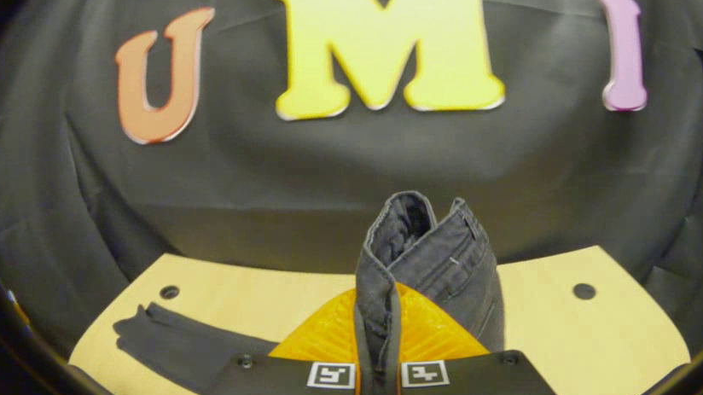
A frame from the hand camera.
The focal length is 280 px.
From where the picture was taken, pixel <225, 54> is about 43.9 cm away.
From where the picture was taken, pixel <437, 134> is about 46.8 cm away.
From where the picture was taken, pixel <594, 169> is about 47.8 cm away.
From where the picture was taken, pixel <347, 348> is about 8.3 cm away.
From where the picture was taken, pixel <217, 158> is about 54.6 cm away.
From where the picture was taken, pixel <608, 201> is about 51.2 cm away.
